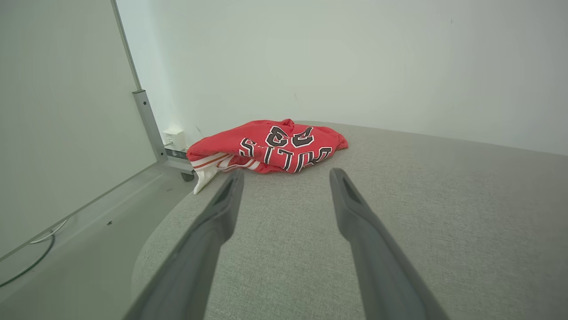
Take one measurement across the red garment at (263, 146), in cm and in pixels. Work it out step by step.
Real size ≈ 27.7 cm
Edge pixels: (190, 147), (347, 145)
Size in the image = √((347 - 190)² + (147 - 145)²) = 157 px
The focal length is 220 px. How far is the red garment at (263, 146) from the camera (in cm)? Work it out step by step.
Distance from the camera = focal length × real size / size in the image = 220 × 27.7 / 157 = 38.8 cm
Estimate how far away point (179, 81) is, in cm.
85.4
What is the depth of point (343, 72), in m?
0.639
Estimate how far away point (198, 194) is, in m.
0.344
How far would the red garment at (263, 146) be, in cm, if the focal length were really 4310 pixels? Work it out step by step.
Distance from the camera = focal length × real size / size in the image = 4310 × 27.7 / 157 = 760.4 cm
